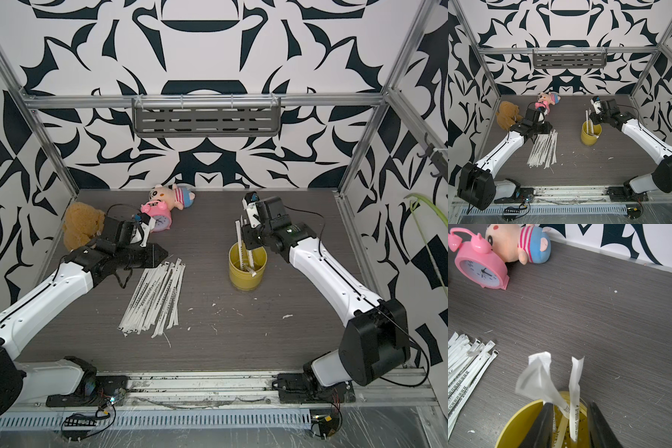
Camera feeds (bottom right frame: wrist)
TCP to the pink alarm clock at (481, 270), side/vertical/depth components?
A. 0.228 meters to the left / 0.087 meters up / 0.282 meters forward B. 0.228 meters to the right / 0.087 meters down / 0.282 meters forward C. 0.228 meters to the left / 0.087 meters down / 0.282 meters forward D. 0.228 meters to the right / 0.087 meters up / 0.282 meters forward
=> A. 0.228 meters to the left / 0.087 meters up / 0.282 meters forward
